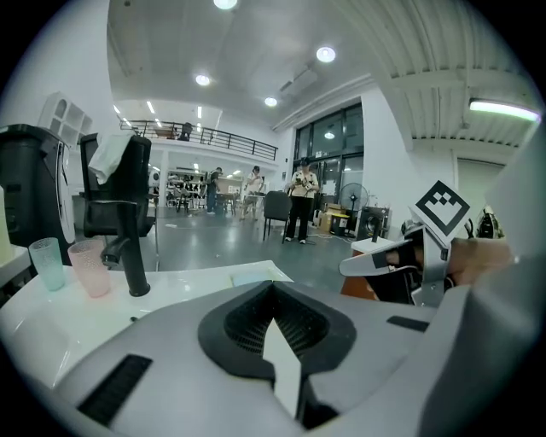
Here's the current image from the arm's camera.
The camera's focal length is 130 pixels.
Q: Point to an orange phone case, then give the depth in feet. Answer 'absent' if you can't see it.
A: absent
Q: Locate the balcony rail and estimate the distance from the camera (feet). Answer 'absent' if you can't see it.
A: (206,136), 15.0 ft
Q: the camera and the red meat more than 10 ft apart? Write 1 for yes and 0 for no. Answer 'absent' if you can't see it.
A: absent
